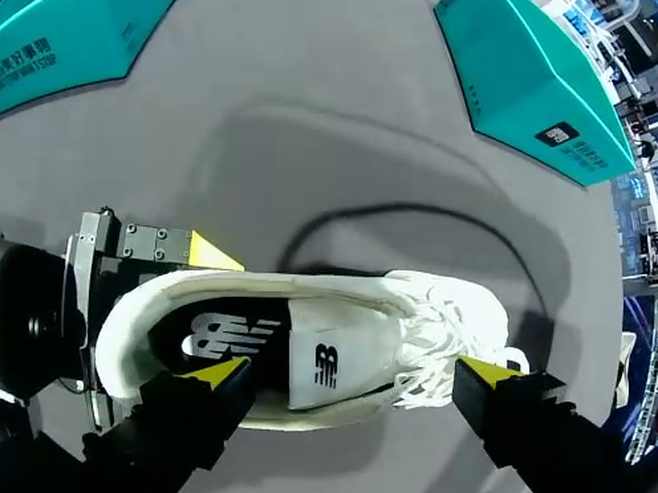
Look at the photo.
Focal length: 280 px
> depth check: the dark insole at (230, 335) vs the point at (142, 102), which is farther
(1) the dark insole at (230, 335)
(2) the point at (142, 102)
2
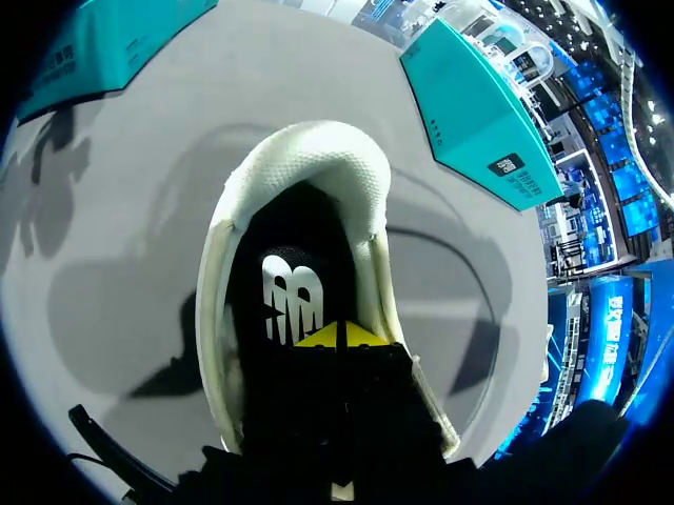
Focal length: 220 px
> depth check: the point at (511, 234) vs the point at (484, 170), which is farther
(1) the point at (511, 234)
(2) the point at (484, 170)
1
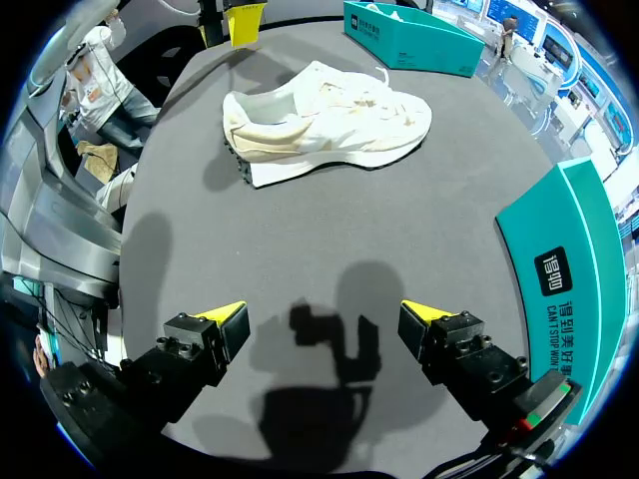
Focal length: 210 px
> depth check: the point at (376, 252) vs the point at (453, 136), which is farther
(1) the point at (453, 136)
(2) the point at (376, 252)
1
